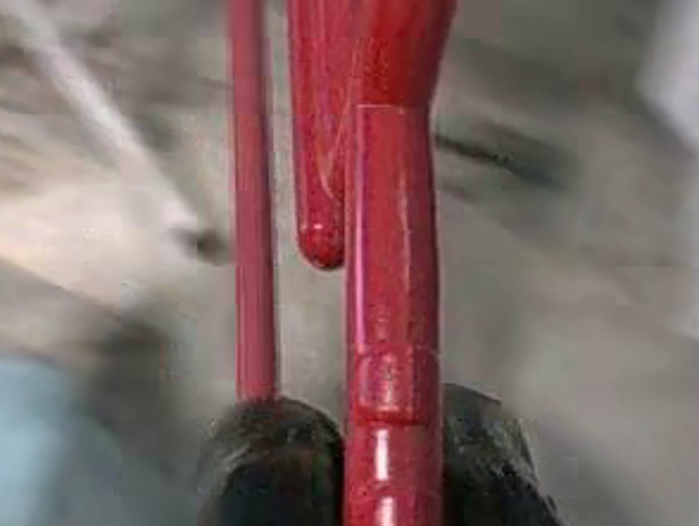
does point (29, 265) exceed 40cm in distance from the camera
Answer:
yes
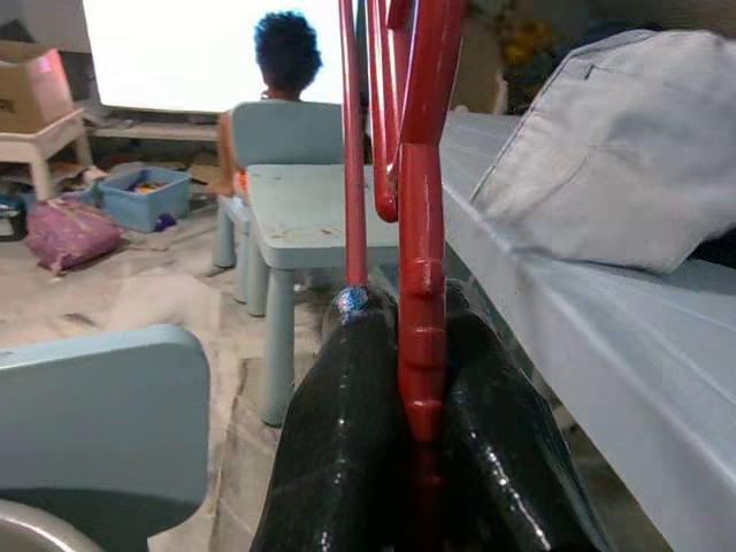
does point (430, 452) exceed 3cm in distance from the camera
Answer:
yes
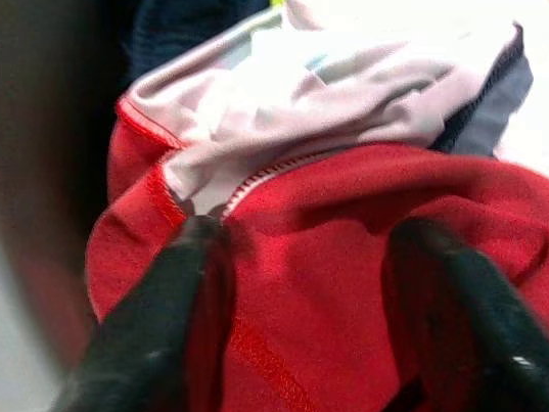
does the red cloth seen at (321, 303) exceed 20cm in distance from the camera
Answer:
no
